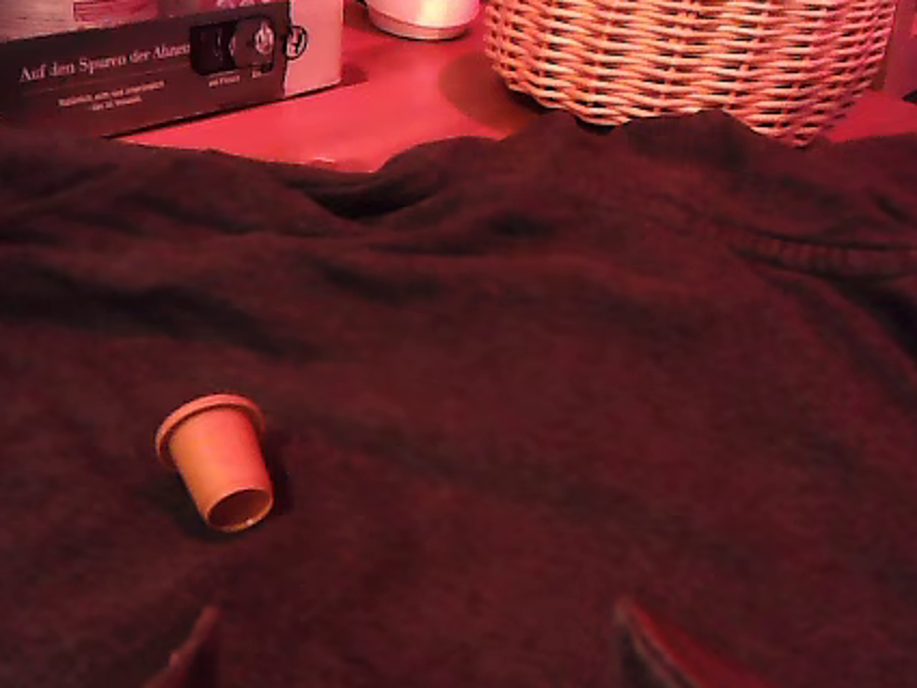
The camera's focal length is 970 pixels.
- Say which is more distant from the camera: the cup at pixel (208, 438) or the wicker basket at pixel (624, 14).
- The wicker basket.
- For this image, determine the depth of the cloth at pixel (693, 367). A rough figure will do.
- 13 in.
- More than 1.6 in wide: is that true of the cup at pixel (208, 438)?
- No.
